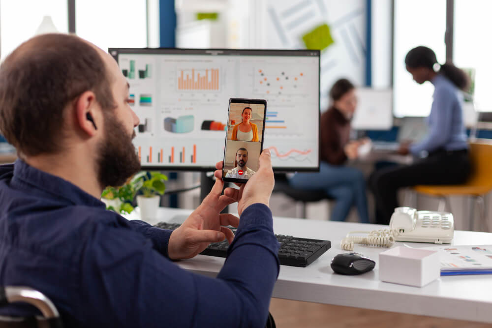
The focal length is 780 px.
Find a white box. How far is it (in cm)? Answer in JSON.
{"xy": [409, 266], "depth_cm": 146.7}
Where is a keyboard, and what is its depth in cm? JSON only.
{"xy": [286, 252], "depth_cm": 161.8}
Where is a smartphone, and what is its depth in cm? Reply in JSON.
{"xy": [243, 139], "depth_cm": 164.3}
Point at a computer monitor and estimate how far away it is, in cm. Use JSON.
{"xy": [205, 97], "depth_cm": 198.3}
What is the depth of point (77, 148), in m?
1.33
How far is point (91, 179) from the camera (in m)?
1.36
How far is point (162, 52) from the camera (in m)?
1.99
